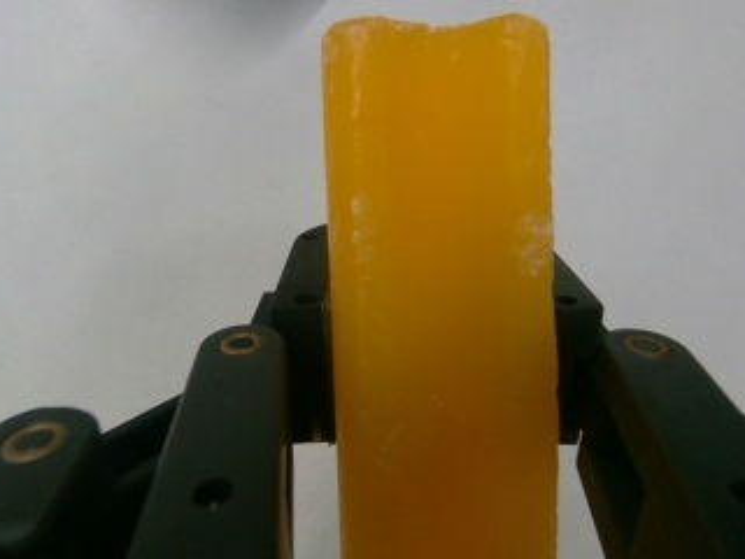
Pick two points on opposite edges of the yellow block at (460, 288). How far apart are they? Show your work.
True size ≈ 3.3 cm
Edges: (331, 291), (550, 286)
Size in the image = √((550 - 331)² + (291 - 286)²) = 219 px
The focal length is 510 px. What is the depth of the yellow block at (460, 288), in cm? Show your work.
Depth = focal length × true size / size in the image = 510 × 3.3 / 219 = 7.7 cm
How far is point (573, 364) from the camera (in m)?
0.08
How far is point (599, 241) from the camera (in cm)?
19.4
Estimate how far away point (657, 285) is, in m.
0.19
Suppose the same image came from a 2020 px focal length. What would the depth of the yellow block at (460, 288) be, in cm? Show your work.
Depth = focal length × true size / size in the image = 2020 × 3.3 / 219 = 30.4 cm
